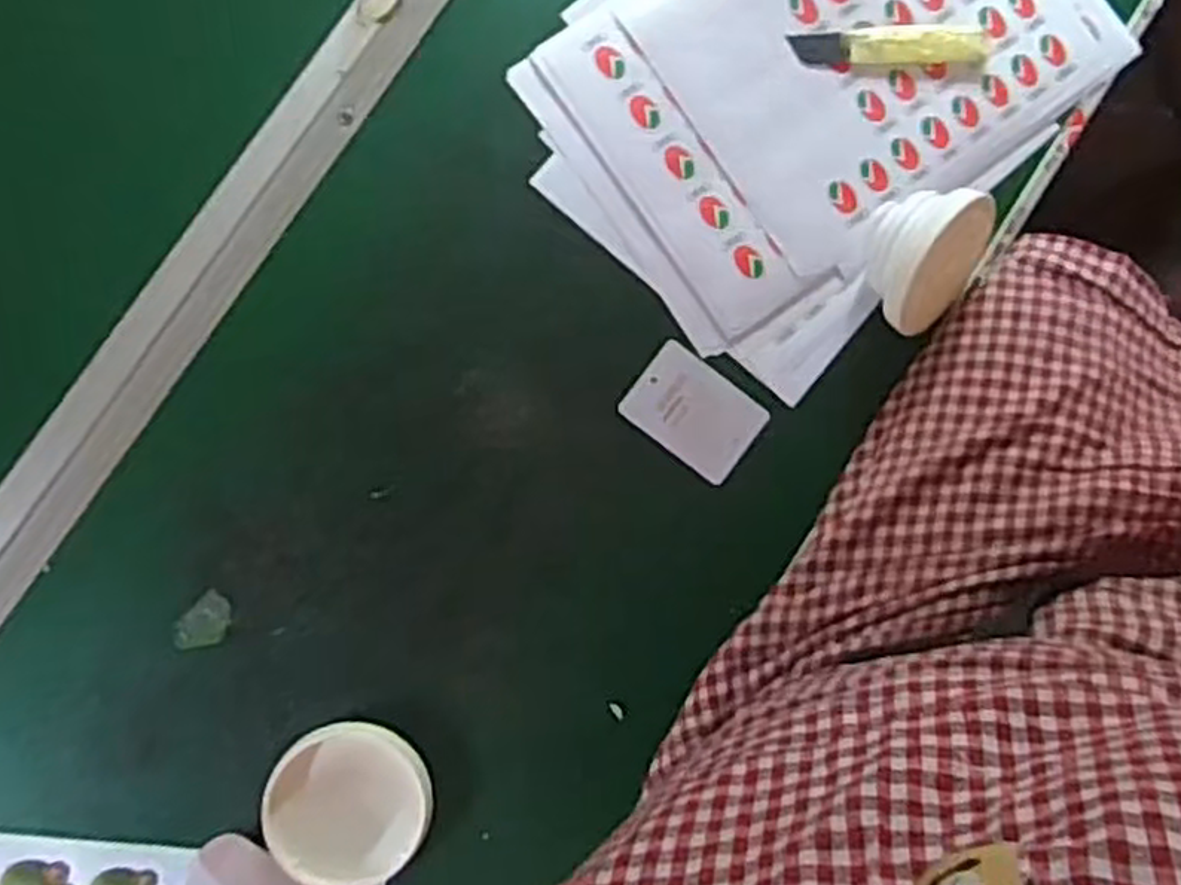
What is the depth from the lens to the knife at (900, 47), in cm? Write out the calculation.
Edges: (789, 46), (990, 46)
True span across the line of sight: about 11.2 cm
Apparent span = 990 - 789 = 201 px
Focal length: about 1020 px
Distance = focal length * true span / apparent span = 1020 * 11.2 / 201 = 56.8 cm
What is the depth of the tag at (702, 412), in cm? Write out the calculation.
Edges: (640, 374), (745, 455)
True span across the line of sight: about 7.2 cm
Apparent span = sqrt((745 - 640)^2 + (455 - 374)^2) = 133 px
Distance = focal length * true span / apparent span = 1020 * 7.2 / 133 = 55.2 cm
